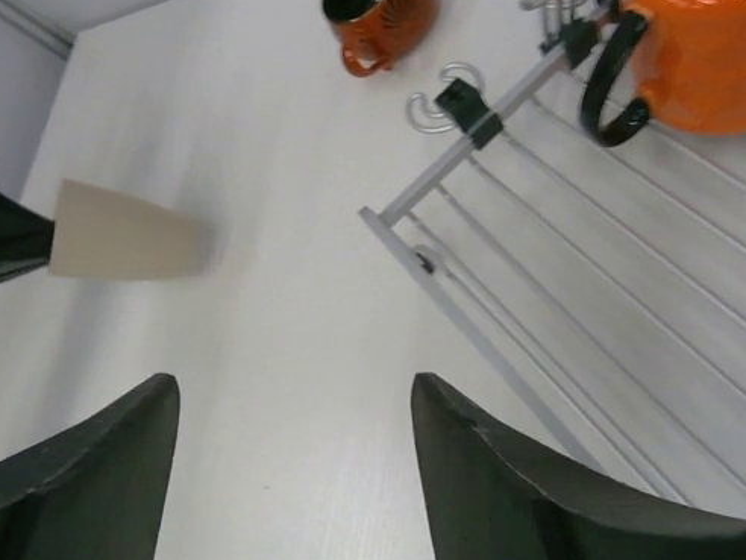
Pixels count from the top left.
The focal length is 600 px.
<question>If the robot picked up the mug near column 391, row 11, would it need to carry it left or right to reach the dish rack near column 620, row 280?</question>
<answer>right</answer>
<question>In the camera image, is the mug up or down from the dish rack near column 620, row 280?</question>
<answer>up</answer>
